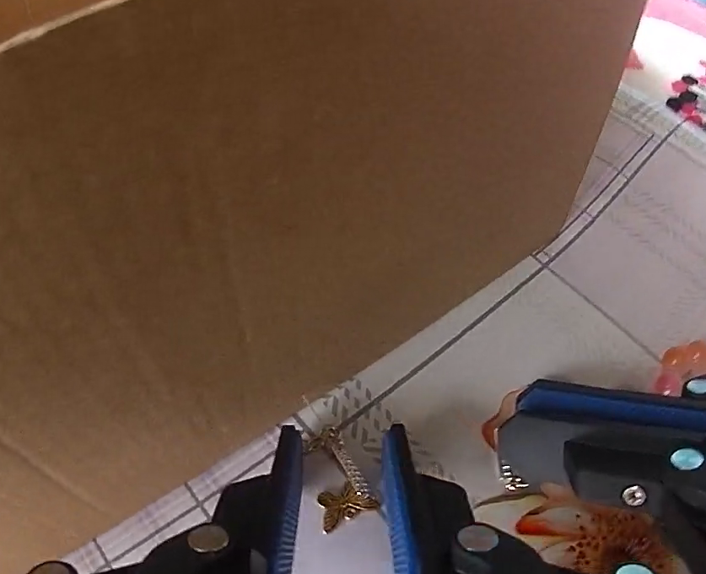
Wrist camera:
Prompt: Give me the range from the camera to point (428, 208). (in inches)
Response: 4.1

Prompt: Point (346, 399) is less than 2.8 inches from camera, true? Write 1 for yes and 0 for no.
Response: 0

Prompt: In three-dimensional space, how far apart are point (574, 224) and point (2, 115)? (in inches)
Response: 7.4

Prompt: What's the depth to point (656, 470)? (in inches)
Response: 3.5

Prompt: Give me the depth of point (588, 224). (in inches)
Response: 7.2

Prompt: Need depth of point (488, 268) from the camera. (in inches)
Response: 6.0

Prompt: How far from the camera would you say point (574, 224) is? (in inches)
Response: 7.2

